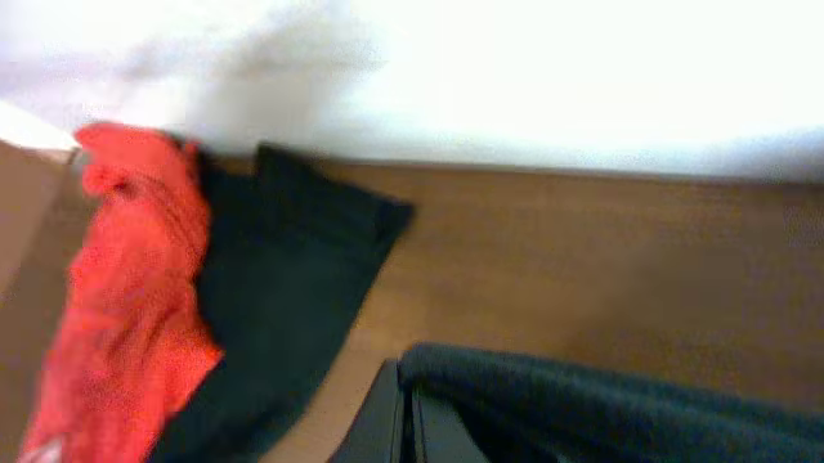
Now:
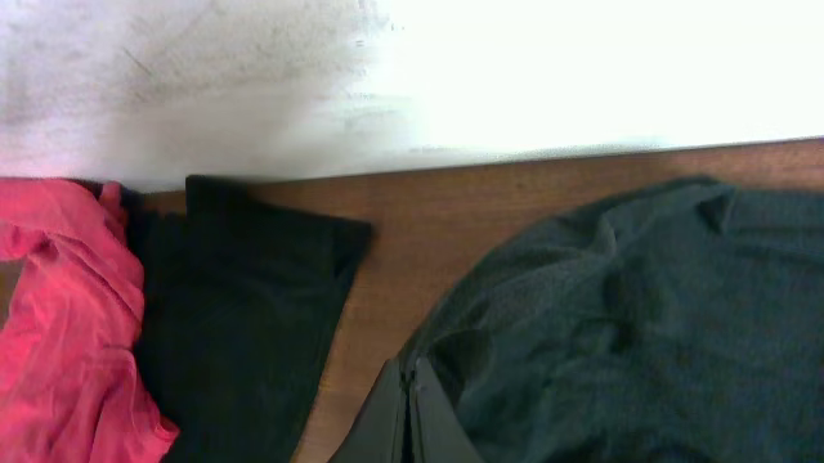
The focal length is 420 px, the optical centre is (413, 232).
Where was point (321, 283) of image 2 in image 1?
[363, 247]
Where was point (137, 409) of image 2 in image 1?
[191, 329]
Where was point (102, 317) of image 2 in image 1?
[169, 249]
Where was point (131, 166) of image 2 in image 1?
[216, 126]
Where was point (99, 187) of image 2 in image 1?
[183, 141]
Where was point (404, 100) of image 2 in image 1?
[462, 101]
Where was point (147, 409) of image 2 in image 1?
[200, 330]
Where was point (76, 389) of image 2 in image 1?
[141, 306]
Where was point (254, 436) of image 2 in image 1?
[287, 366]
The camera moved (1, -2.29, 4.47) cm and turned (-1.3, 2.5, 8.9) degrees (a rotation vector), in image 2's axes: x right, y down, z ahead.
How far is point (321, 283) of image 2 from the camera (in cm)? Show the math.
Match in image 1: (363, 247)
Lens distortion: small
Without the rotation = (363, 247) rotated by (1.3, -2.5, -8.9) degrees = (347, 247)
Shift in y = 247 - 283 = -36 px
Pixels from centre = 247 - 232 = 15 px
Depth = (focal length * move down - pixels from centre * move ahead) / shift = (420 * (-2.29) - 15 * 4.47) / (-36) = (-961.8 - 67.05) / (-36) = -1028.85 / (-36) = 28.6 cm
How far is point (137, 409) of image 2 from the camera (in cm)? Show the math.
Match in image 1: (191, 329)
Lens distortion: small
Without the rotation = (191, 329) rotated by (1.3, -2.5, -8.9) degrees = (186, 356)
Shift in y = 356 - 409 = -53 px
Pixels from centre = 356 - 232 = 124 px
Depth = (focal length * move down - pixels from centre * move ahead) / shift = (420 * (-2.29) - 124 * 4.47) / (-53) = (-961.8 - 554.28) / (-53) = -1516.08 / (-53) = 28.6 cm
